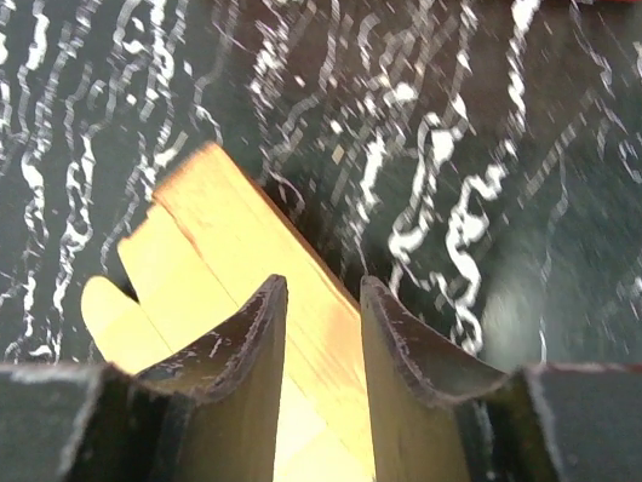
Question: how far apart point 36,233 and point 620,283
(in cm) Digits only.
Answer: 47.1

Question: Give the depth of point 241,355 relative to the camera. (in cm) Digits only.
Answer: 8.6

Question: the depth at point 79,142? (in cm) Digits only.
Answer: 42.5

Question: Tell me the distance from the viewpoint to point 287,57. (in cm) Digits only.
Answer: 37.2

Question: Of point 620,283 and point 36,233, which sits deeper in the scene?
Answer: point 36,233

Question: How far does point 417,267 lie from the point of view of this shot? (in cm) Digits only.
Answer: 33.4

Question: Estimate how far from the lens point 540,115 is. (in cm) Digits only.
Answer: 31.5

